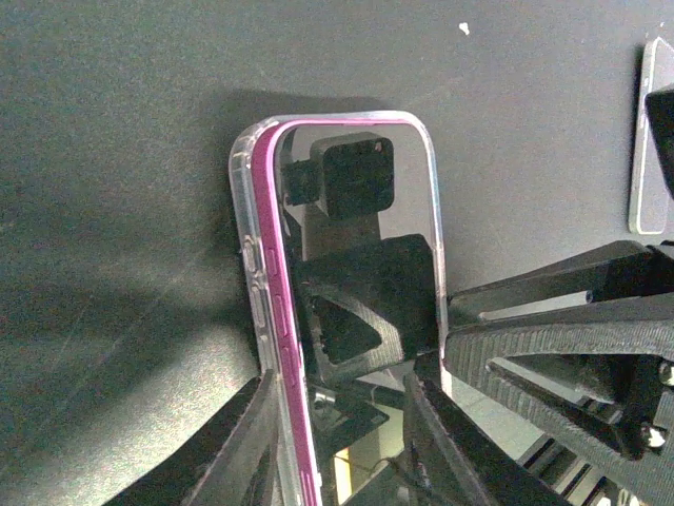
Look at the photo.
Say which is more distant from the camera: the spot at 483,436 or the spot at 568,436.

the spot at 568,436

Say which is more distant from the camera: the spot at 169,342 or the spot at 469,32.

the spot at 469,32

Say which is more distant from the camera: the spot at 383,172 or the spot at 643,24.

the spot at 643,24

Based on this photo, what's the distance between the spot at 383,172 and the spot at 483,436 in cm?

about 8.7cm

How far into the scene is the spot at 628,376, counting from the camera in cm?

about 14.2cm

